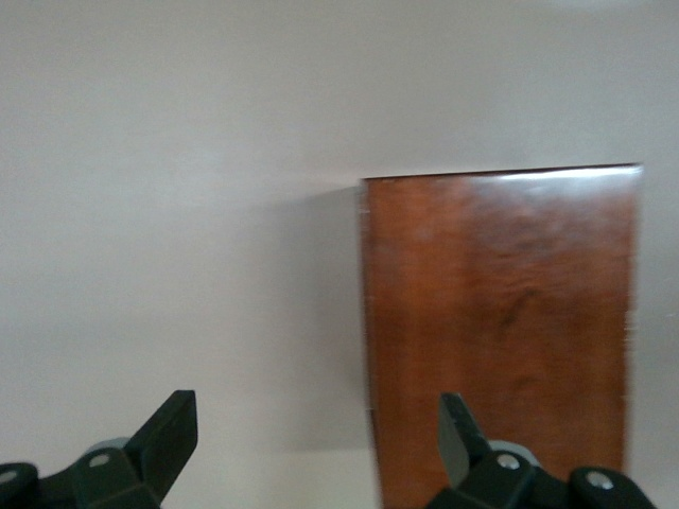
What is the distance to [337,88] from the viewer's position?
57.6 cm

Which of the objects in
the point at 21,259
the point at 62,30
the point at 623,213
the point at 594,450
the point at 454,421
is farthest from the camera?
the point at 21,259

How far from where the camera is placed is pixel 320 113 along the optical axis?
581 mm

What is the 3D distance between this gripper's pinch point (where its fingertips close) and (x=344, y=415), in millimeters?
508

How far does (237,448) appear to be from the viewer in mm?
647

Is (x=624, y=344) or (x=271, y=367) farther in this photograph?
(x=271, y=367)

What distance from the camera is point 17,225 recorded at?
604 mm

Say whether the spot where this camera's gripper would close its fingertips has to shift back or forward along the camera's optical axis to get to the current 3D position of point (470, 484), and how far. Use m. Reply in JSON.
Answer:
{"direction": "back", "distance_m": 0.070}

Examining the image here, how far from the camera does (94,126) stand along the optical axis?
585 millimetres

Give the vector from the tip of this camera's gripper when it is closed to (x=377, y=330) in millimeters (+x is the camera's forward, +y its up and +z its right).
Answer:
(238, -7, 44)

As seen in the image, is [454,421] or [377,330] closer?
[454,421]

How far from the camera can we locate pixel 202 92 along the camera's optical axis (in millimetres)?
578

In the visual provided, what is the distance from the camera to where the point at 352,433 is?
0.643 m

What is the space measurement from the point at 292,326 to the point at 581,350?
1.250ft

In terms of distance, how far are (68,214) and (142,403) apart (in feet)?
1.010

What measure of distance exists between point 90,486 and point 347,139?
54.3cm

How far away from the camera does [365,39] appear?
0.567 meters

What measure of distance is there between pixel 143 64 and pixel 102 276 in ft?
1.028

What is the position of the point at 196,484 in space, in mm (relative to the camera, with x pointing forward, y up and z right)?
(656, -362, -235)

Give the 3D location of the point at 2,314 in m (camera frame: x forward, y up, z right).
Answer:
(0.621, -0.084, -0.518)

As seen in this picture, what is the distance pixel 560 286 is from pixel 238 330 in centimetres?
44.1

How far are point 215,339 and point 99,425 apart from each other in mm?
238

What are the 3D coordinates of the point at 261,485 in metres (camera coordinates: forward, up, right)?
(0.655, -0.363, -0.131)

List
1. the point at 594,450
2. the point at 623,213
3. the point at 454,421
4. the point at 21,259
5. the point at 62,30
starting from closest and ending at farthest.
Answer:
the point at 454,421
the point at 623,213
the point at 594,450
the point at 62,30
the point at 21,259

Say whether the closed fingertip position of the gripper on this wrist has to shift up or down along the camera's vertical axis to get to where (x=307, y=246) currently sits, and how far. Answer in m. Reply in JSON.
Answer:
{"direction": "up", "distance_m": 0.081}

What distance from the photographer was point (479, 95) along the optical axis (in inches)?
22.69

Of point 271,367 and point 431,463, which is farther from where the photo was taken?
point 271,367
